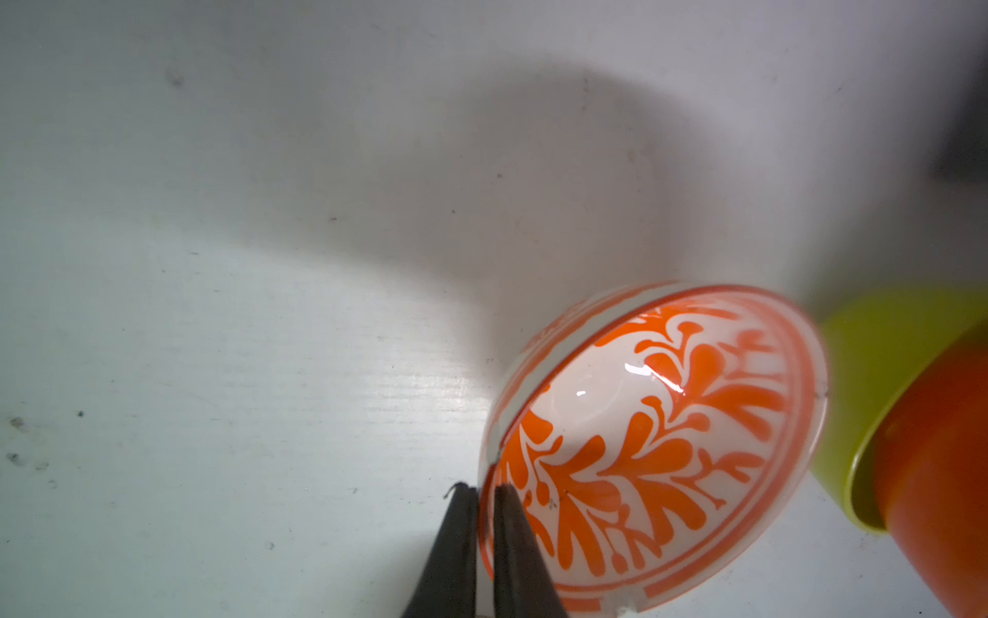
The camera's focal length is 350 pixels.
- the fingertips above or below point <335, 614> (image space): above
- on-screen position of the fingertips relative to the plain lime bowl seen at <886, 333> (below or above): below
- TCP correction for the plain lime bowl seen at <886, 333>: 15.5cm right / 1.8cm up
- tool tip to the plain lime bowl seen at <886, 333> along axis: 5.3cm
